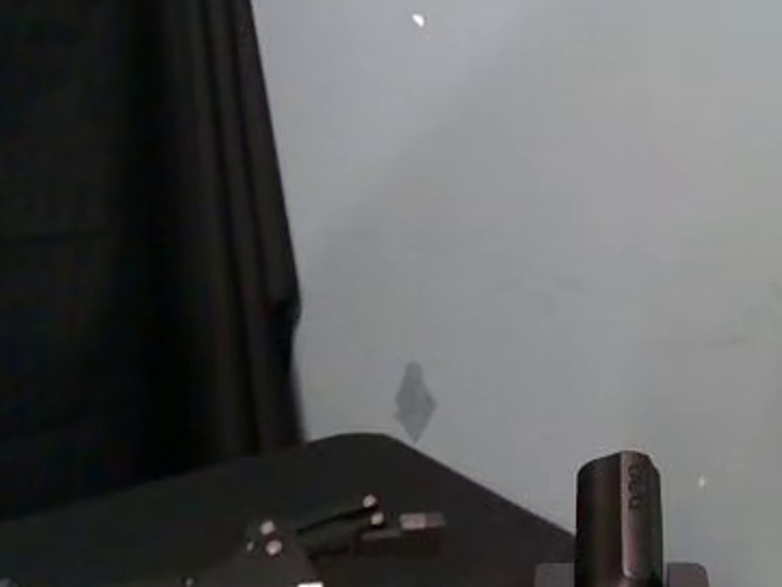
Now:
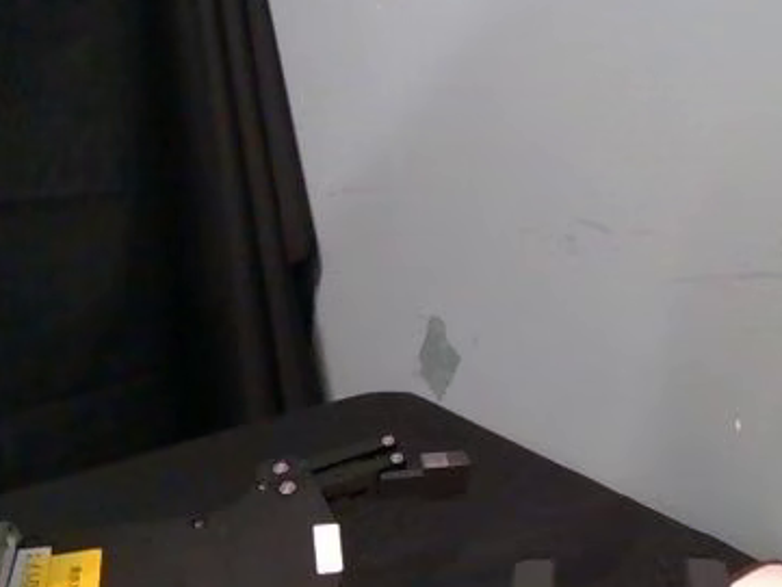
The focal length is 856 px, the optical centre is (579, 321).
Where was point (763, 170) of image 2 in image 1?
[729, 244]
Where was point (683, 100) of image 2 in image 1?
[656, 174]
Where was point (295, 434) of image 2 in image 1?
[273, 477]
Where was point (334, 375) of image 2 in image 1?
[310, 412]
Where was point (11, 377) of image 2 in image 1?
out of view
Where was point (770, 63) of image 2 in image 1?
[737, 147]
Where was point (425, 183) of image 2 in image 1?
[407, 234]
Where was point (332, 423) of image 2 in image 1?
[307, 465]
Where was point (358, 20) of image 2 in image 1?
[347, 75]
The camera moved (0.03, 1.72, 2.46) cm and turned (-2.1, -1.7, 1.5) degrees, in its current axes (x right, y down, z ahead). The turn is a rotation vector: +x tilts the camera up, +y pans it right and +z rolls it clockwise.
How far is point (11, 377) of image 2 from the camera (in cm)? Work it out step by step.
In image 1: out of view, so can't triangulate
Depth by eye: about 79.1 cm
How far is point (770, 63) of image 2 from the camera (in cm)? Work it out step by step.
In image 1: (737, 147)
Lens distortion: small
Without the rotation = (737, 147) rotated by (2.1, 1.7, -1.5) degrees = (760, 108)
Disparity in y = 108 - 63 = 45 px
Pixels from centre = 108 - 321 = -213 px
Depth = (focal length * move down - pixels from centre * move ahead) / disparity = (856 * 1.72 - (-213) * 2.46) / 45 = (1472.32 - (-523.98)) / 45 = 1996.3 / 45 = 44.4 cm
